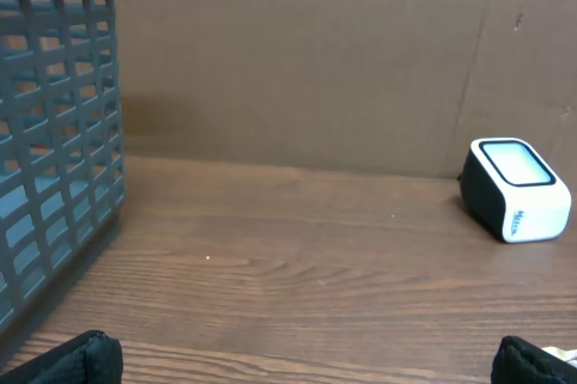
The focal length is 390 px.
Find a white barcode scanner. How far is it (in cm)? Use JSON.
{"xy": [515, 193], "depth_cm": 43.3}
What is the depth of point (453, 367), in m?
0.295
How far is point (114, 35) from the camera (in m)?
0.353
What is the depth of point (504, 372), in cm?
9.1
